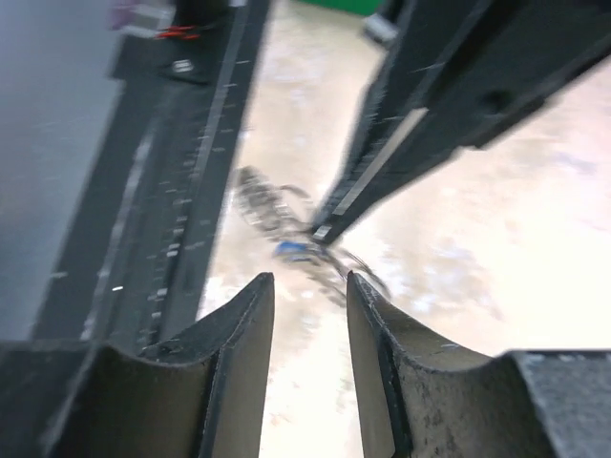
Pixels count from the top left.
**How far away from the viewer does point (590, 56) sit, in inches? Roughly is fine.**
Approximately 4 in.

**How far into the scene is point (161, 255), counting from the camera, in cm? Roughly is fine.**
Close to 40 cm.

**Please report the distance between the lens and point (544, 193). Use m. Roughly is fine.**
Depth: 0.48 m.

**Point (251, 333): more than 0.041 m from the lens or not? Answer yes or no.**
Yes

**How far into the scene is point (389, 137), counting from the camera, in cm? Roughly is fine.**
Somewhere near 13 cm.

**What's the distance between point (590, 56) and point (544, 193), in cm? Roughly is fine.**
I get 45 cm.

